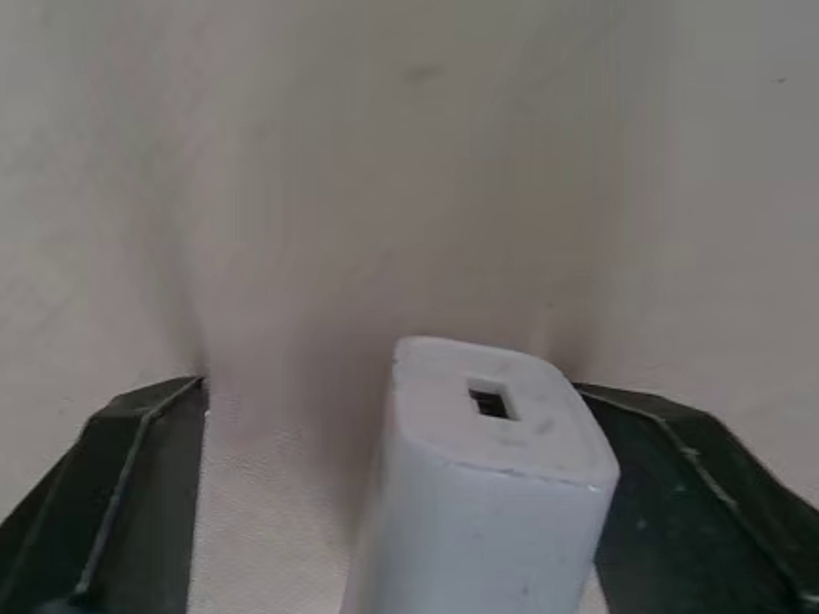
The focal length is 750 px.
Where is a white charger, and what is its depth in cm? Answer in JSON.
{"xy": [482, 525], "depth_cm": 7.6}
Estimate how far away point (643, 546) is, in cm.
8.2
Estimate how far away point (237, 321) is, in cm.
10.7
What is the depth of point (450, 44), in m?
0.094
